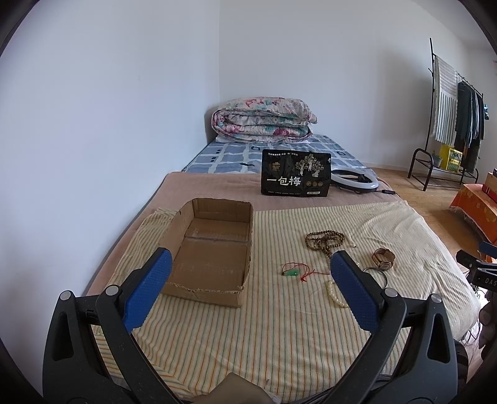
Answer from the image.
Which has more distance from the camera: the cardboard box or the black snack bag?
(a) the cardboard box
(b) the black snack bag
b
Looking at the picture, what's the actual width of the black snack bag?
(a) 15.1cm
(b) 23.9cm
a
